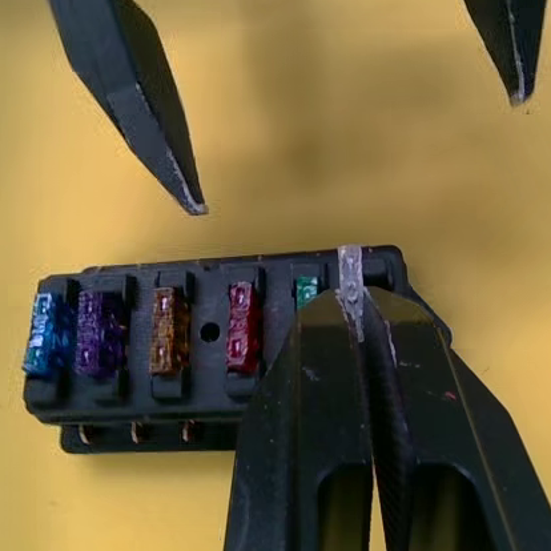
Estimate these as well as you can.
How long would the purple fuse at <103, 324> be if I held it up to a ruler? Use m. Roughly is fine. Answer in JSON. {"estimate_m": 0.02}
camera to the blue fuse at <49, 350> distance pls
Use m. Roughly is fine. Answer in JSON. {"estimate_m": 0.13}
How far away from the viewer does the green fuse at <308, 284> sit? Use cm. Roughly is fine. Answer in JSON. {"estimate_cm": 13}
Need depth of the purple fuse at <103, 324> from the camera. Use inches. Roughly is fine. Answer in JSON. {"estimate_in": 5}
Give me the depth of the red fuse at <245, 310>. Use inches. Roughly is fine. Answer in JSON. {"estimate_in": 5}
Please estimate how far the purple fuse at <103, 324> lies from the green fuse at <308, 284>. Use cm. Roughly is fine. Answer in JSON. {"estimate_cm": 5}
